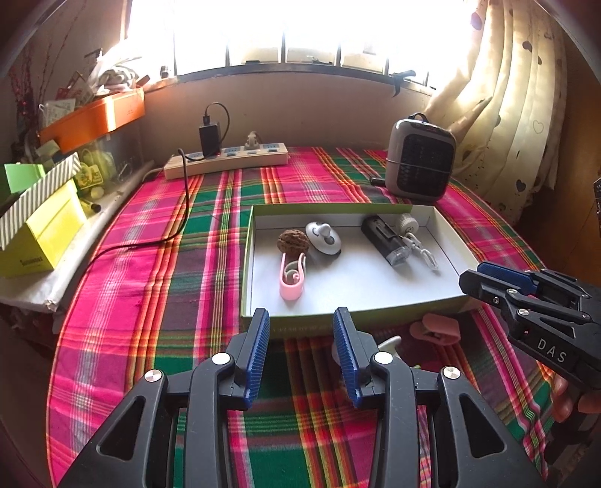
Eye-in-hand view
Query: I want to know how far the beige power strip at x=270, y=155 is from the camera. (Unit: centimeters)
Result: about 41.6 centimeters
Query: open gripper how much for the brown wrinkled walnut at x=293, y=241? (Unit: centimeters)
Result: about 2.9 centimeters
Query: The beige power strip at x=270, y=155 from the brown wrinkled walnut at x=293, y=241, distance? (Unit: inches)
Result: about 10.5 inches
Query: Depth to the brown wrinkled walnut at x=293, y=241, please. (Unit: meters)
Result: about 0.226 meters
